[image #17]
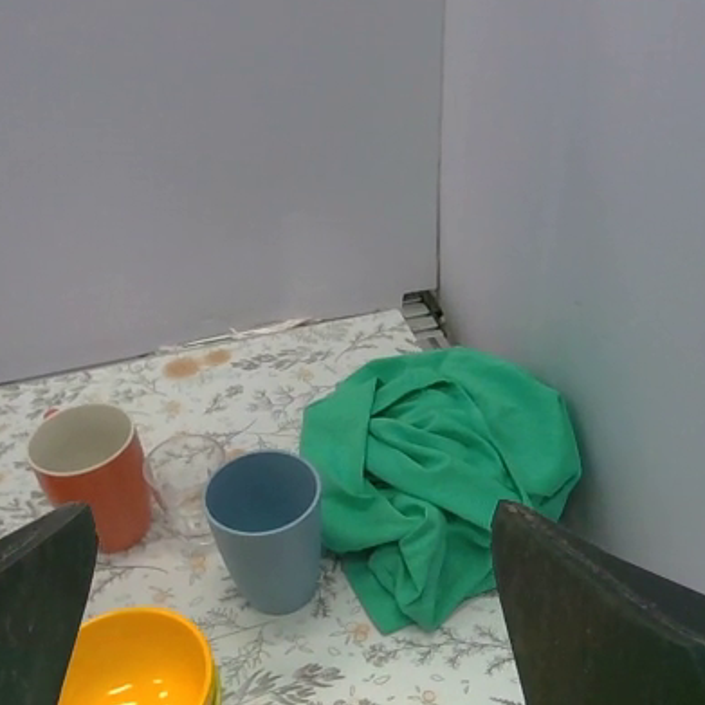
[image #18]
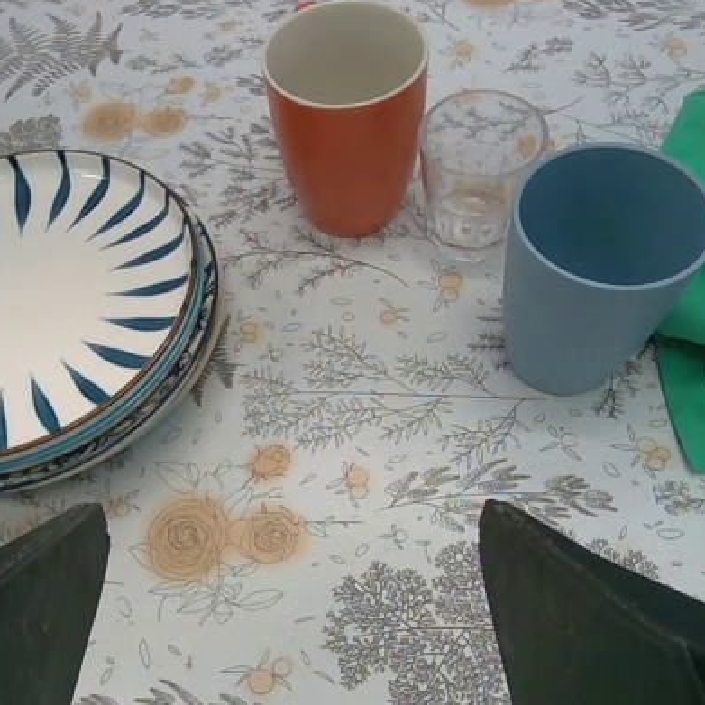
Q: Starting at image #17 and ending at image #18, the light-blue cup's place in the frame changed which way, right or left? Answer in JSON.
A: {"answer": "right"}
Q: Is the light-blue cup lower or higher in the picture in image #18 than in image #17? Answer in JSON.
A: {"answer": "higher"}
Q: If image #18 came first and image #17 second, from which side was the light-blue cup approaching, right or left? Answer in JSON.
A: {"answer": "right"}
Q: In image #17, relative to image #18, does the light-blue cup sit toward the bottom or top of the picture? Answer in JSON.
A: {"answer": "bottom"}
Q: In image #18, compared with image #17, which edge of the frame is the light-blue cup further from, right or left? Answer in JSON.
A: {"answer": "left"}
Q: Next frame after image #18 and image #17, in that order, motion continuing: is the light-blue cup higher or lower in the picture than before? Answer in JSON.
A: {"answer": "lower"}
